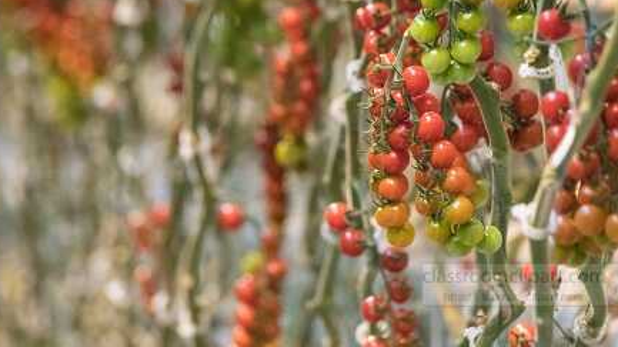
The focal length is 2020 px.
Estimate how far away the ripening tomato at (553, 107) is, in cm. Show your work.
Edge pixels: (555, 90), (555, 123)
Real size ≈ 3.2 cm
Apparent size = 123 − 90 = 33 px
Distance = focal length × real size ÷ apparent size = 2020 × 3.2 ÷ 33 = 195.9 cm
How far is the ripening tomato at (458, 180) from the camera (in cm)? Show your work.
Edge pixels: (442, 184), (474, 184)
Real size ≈ 3.0 cm
Apparent size = 474 − 442 = 32 px
Distance = focal length × real size ÷ apparent size = 2020 × 3.0 ÷ 32 = 189.4 cm
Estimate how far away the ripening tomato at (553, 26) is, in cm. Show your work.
Edge pixels: (536, 24), (571, 24)
Real size ≈ 3.2 cm
Apparent size = 571 − 536 = 35 px
Distance = focal length × real size ÷ apparent size = 2020 × 3.2 ÷ 35 = 184.7 cm
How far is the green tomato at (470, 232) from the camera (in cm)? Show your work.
Edge pixels: (457, 240), (484, 226)
Real size ≈ 2.9 cm
Apparent size = √((484 − 457)² + (240 − 226)²) = 30 px
Distance = focal length × real size ÷ apparent size = 2020 × 2.9 ÷ 30 = 195.3 cm
